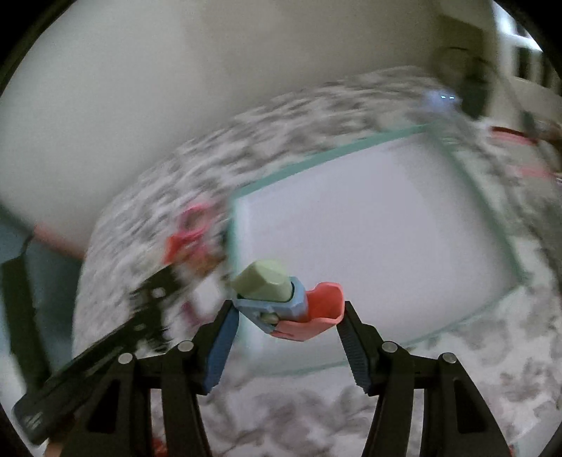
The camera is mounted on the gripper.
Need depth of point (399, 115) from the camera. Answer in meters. 0.271 meters.
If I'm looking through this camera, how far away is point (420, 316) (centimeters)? 16.8 centimeters.
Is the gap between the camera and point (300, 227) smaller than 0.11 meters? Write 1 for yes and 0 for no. 0
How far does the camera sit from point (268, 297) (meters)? 0.095 meters.
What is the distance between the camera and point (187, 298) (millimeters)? 291 millimeters.
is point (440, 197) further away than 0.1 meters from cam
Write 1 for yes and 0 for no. 1
